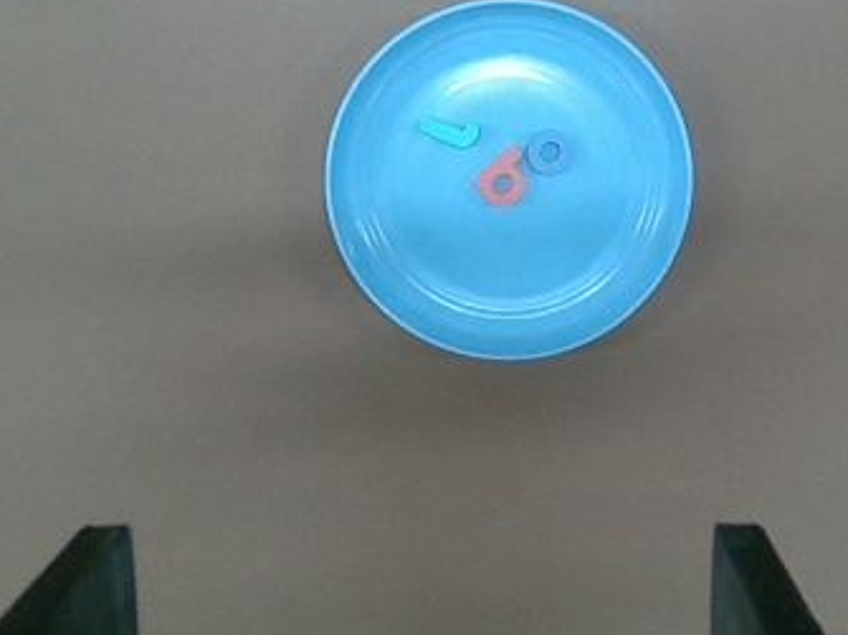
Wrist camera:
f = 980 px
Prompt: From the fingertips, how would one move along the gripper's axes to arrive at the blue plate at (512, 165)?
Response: Right by 2.3 centimetres, up by 3.4 centimetres and forward by 38.3 centimetres

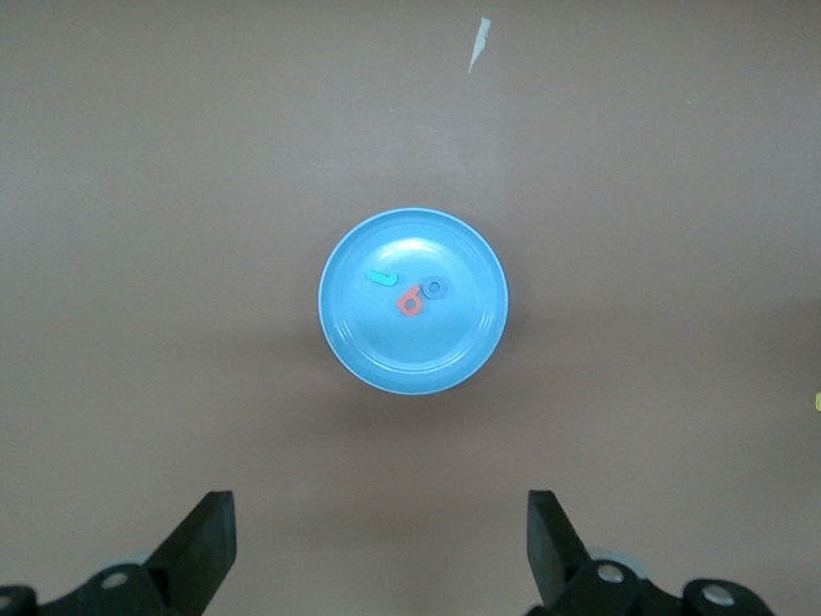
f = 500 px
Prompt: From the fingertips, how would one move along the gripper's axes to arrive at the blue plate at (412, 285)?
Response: Right by 0.7 centimetres, up by 6.0 centimetres and forward by 37.6 centimetres

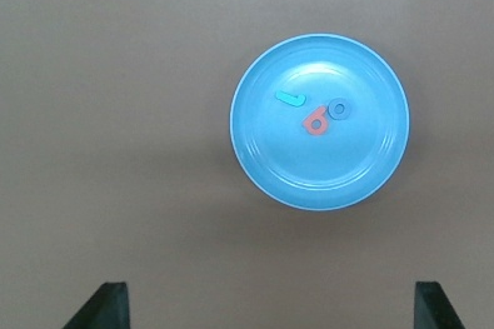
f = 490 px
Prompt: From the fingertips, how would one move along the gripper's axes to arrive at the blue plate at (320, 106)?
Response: Right by 2.8 centimetres, up by 3.1 centimetres and forward by 38.9 centimetres

